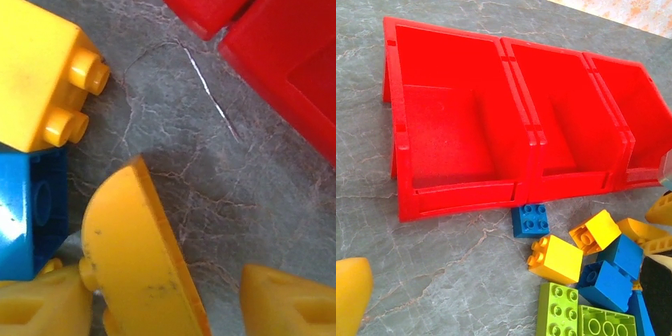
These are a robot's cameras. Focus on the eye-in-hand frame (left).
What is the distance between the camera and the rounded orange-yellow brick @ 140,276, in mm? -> ~77 mm.
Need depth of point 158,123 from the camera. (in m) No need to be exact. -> ~0.10 m.
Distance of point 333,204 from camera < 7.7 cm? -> No.
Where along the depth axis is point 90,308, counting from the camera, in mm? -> ~89 mm.
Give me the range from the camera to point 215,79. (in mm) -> ~102 mm.
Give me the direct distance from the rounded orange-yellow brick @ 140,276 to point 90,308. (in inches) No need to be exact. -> ~1 in.
